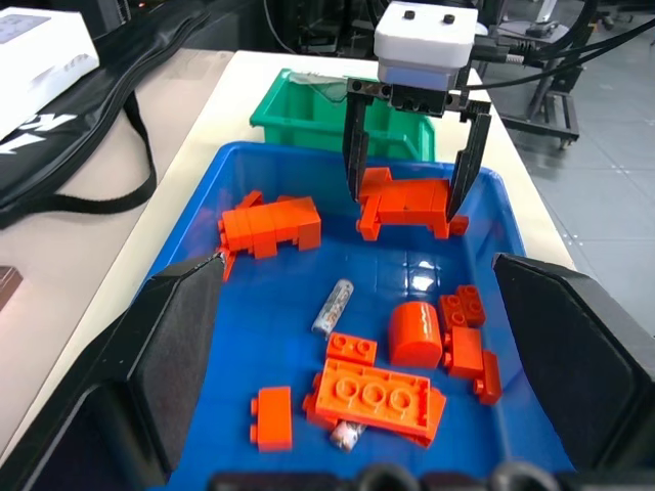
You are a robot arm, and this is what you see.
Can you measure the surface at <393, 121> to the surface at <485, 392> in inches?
11.5 inches
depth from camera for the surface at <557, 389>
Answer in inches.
2.9 inches
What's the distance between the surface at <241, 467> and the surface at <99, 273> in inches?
7.2 inches
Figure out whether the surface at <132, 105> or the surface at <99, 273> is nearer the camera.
The surface at <99, 273>
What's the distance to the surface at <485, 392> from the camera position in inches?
9.3 inches
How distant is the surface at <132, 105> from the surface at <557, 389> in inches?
20.9 inches
